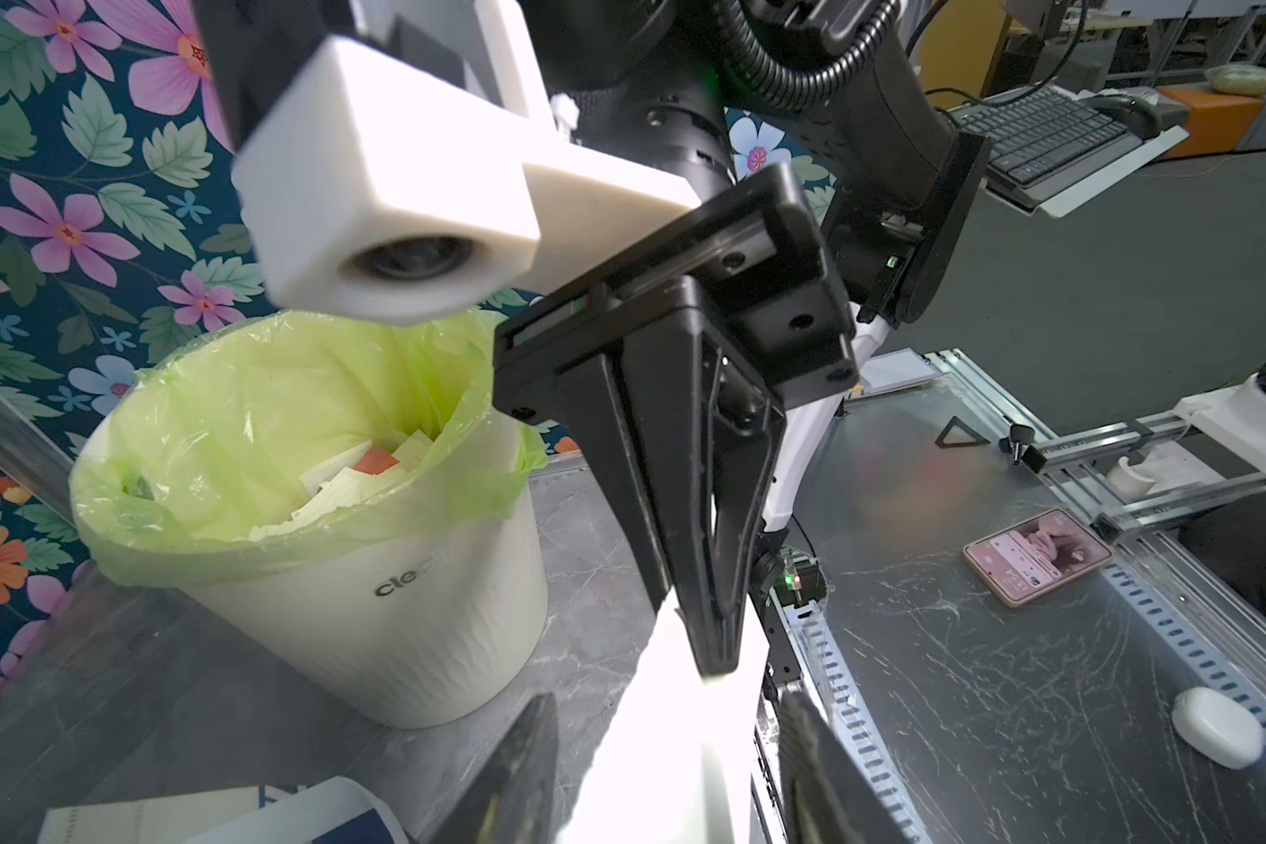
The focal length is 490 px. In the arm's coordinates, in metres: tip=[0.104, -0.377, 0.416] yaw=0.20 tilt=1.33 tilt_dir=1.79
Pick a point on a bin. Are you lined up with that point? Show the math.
Bin: pixel (326, 591)
Where the gripper would land, going straight down: (678, 740)
Gap right in the picture ≈ -0.220 m
Gap up in the picture ≈ 0.130 m
Picture right, in the arm's axes = (cos(yaw), sin(yaw)) = (cos(0.20), sin(0.20)) = (0.980, 0.199)
Picture up, in the arm's axes = (-sin(yaw), cos(yaw)) = (-0.199, 0.980)
Move = gap right · picture right + gap up · picture up = -0.220 · (0.980, 0.199) + 0.130 · (-0.199, 0.980) = (-0.241, 0.084) m
Target = tip + move = (0.104, -0.377) + (-0.241, 0.084) = (-0.137, -0.293) m
Length of the move = √((-0.241)² + 0.084²) = 0.255 m
Lined up (within 0.02 m)? 0.255 ≥ 0.02, so no
